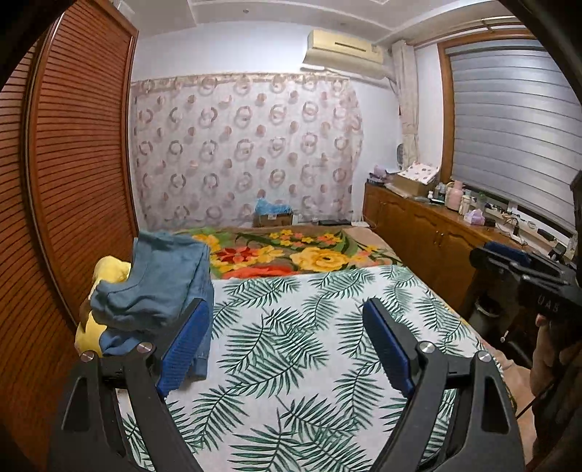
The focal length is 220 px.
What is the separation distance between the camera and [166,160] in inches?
67.63

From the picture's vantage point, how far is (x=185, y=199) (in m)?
1.891

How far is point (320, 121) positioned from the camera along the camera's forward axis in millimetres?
1840

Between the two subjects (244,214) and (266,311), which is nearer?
(266,311)

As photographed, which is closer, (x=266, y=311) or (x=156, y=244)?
(x=156, y=244)

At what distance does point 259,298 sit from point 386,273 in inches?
13.34

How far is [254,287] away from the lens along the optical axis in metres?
0.496

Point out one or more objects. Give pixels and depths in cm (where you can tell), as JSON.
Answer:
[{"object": "cluttered wooden sideboard", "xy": [418, 232], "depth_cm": 153.9}, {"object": "yellow plush toy", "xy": [108, 268], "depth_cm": 49.6}, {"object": "folded blue pants", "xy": [159, 286], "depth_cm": 28.0}, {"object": "floral blanket", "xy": [291, 254], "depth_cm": 118.5}, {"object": "louvred wooden wardrobe", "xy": [73, 181]}, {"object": "cardboard box", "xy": [273, 217], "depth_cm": 187.7}]

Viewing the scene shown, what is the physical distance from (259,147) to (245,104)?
0.424m

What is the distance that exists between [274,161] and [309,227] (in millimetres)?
781

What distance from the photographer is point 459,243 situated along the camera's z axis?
116.0cm

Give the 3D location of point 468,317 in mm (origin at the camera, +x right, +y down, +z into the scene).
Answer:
(1281, 513, 1138)

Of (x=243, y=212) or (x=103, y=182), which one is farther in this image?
(x=243, y=212)

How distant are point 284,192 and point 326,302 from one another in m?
1.709

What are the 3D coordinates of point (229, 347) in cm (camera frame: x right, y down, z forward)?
(-9.5, 17.0, 33.9)

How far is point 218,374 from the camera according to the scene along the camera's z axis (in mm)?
287

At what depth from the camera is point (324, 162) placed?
6.570ft

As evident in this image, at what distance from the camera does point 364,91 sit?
69.88 inches
